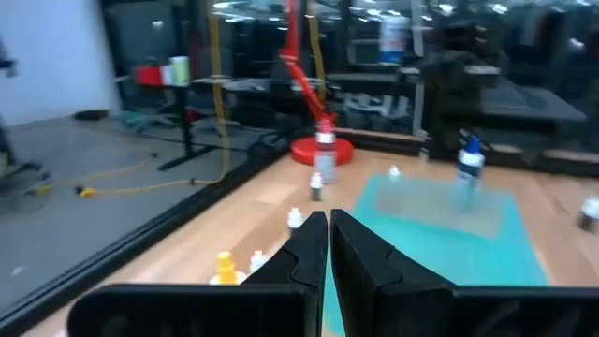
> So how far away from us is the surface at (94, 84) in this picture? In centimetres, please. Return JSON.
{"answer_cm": 310.5}
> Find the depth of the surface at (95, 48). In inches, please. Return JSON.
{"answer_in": 119.5}
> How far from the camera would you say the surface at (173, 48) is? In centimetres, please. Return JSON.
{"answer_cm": 292.4}
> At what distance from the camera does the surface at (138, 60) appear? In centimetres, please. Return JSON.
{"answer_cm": 308.6}
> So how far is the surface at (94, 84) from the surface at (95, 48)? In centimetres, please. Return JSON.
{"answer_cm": 36.3}
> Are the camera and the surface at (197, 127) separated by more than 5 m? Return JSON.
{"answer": false}
